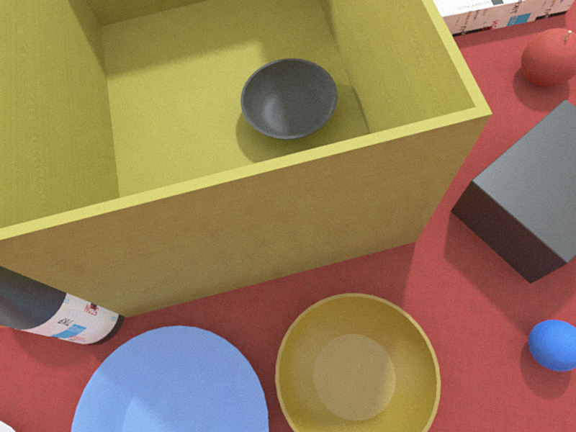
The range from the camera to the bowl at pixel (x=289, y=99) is fifty-two centimetres.
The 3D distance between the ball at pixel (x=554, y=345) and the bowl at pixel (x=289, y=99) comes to thirty-six centimetres.
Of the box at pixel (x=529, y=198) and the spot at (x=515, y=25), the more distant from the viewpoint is the spot at (x=515, y=25).
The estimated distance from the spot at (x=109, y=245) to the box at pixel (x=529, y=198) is thirty-four centimetres.
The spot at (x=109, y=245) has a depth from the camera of twenty-eight centimetres.
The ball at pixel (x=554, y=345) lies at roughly thirty-seven centimetres from the camera.
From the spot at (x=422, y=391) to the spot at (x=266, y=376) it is fourteen centimetres.
